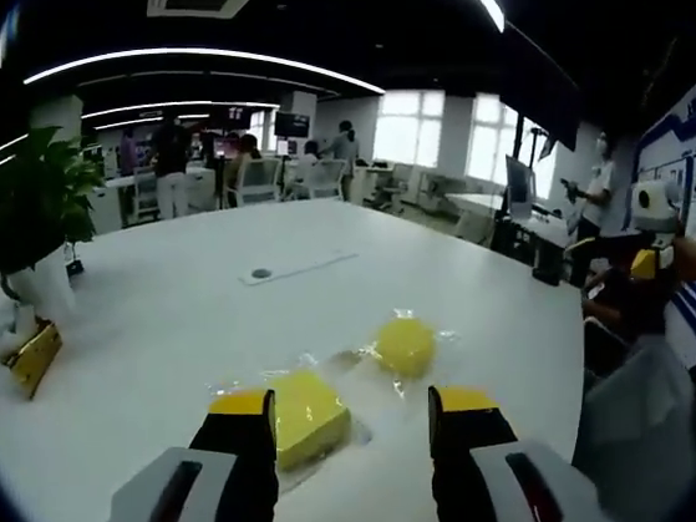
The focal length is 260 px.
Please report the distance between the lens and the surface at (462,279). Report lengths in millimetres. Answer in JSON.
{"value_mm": 590}
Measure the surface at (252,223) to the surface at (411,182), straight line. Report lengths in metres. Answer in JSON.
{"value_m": 4.775}
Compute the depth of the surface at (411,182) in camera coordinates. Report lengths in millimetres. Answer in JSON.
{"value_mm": 5079}
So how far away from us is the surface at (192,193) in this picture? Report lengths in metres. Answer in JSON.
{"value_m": 2.518}
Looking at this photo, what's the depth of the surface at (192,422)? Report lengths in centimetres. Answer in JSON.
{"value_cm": 19.9}
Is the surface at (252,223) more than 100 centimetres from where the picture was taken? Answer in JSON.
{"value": false}
